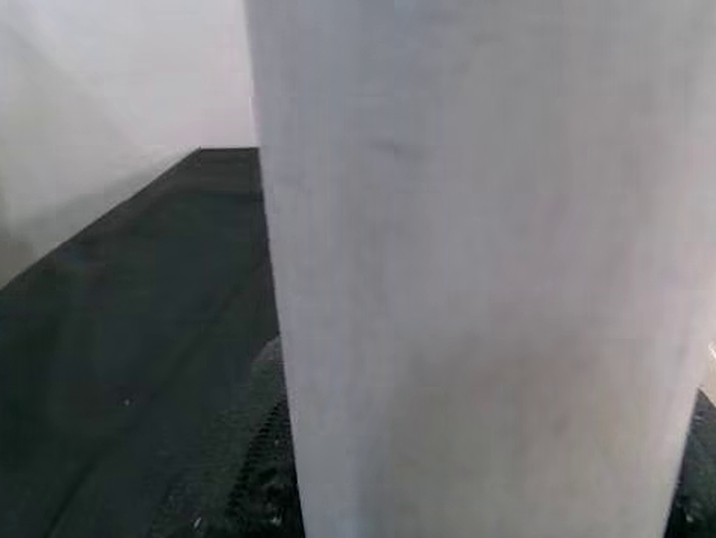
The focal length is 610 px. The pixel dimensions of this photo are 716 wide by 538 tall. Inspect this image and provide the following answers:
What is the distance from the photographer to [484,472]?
5.5cm

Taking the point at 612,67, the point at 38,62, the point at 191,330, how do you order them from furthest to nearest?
the point at 38,62 → the point at 191,330 → the point at 612,67

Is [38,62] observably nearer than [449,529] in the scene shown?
No

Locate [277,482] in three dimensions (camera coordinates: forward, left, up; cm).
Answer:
(6.3, 0.8, -2.2)

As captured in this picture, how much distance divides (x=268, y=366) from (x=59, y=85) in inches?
34.02

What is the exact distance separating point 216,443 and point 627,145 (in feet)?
0.169

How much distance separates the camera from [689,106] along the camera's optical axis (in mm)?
48

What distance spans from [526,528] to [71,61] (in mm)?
885

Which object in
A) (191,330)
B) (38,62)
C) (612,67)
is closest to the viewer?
(612,67)

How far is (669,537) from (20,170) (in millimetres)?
972

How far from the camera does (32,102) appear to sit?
828 mm

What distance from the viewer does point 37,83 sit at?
32.12 inches

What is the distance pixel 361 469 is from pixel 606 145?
0.036 metres

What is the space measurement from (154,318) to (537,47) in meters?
0.426

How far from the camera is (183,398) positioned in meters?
0.354

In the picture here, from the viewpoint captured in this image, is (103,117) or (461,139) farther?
(103,117)

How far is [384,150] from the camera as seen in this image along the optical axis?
52 millimetres

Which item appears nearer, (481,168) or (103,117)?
(481,168)

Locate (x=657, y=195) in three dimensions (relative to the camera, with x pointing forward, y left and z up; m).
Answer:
(0.051, -0.026, 0.006)

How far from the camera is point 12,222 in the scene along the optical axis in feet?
3.023

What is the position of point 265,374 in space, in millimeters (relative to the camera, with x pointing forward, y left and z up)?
(77, 11, -13)

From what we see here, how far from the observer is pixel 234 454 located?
2.61 inches

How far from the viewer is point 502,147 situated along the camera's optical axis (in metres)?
0.049
